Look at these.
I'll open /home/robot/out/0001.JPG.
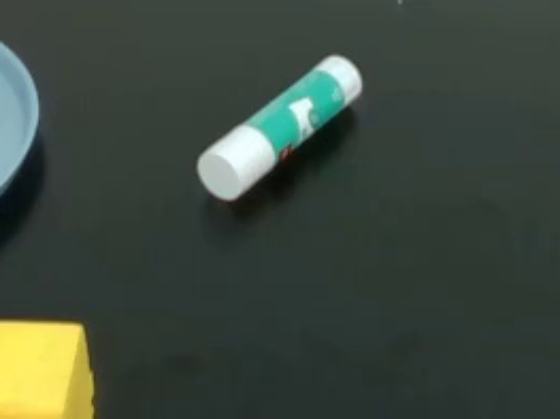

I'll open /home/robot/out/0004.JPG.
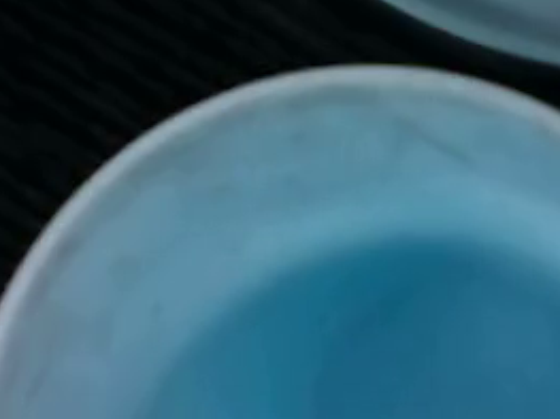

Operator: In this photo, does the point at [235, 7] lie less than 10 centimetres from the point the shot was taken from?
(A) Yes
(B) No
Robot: B
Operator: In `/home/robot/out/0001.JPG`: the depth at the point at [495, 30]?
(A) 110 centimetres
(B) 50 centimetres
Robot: B
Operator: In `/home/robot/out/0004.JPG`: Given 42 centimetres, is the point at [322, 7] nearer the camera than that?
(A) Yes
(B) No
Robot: A
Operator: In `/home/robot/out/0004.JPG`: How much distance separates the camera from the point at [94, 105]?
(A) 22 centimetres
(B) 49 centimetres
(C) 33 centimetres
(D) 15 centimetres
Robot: A
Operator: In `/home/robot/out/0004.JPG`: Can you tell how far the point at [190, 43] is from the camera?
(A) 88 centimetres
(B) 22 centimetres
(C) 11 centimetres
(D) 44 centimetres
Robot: B
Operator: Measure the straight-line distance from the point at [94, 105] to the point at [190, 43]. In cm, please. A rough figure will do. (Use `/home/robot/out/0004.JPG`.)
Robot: 2 centimetres
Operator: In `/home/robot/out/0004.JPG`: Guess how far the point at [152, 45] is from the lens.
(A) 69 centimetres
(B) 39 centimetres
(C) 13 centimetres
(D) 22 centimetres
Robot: D
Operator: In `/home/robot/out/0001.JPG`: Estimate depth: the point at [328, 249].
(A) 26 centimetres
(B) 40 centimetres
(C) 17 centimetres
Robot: B
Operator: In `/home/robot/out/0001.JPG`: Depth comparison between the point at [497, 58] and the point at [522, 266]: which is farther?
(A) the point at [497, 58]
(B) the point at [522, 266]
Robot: A
